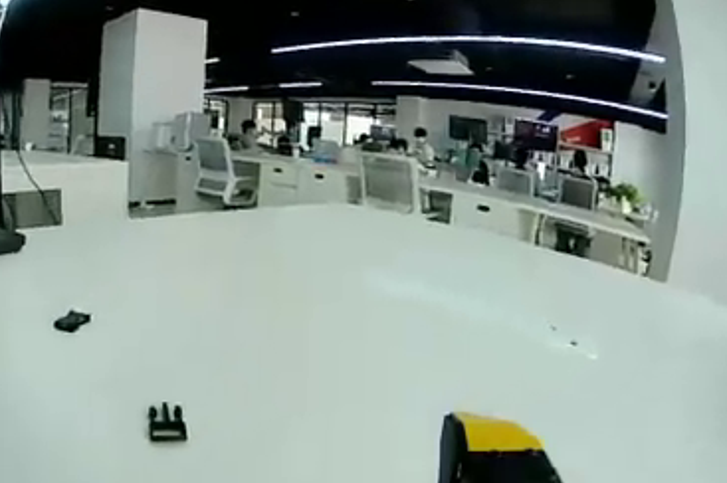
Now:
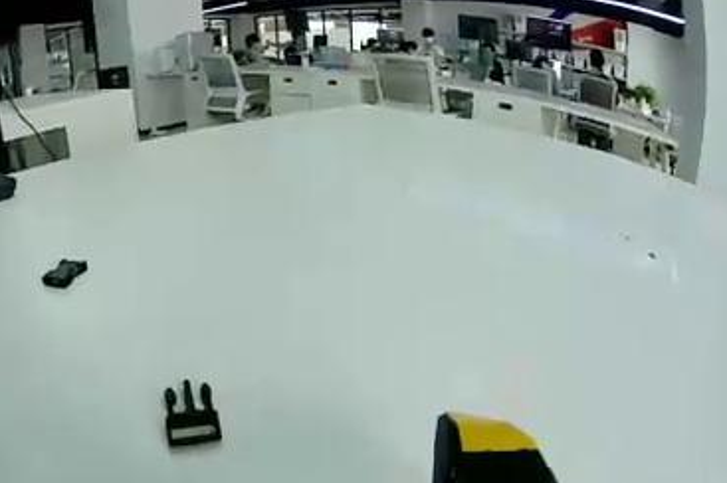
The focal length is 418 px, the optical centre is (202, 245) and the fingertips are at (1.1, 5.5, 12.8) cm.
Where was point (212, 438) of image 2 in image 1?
[180, 438]
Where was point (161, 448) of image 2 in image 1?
[144, 443]
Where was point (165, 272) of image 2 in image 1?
[153, 329]
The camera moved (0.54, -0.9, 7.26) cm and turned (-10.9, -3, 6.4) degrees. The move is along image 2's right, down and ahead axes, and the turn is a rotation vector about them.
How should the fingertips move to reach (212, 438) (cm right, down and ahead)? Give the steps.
Match in image 1: (180, 438)
Lens distortion: too large to triangulate
Depth by eye ≈ 13.8 cm
Right of the camera ≈ 0.4 cm
Down from the camera ≈ 6.9 cm
From the fingertips = (right, down, depth) − fingertips = (0.4, 6.9, 13.8) − (1.1, 5.5, 12.8) = (-0.7, 1.4, 1.0) cm
Between the fingers? maybe
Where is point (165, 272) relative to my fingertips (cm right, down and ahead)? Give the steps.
Match in image 1: (153, 329)
Lens distortion: too large to triangulate
Depth by eye ≈ 26.2 cm
Right of the camera = (x − centre x) × depth ÷ focal length = (165 − 202) × 26.2 ÷ 418 = -2.3 cm
Down from the camera = (y − centre y) × depth ÷ focal length = (272 − 245) × 26.2 ÷ 418 = 1.7 cm
From the fingertips = (right, down, depth) − fingertips = (-2.3, 1.7, 26.2) − (1.1, 5.5, 12.8) = (-3.4, -3.8, 13.4) cm
Between the fingers? no
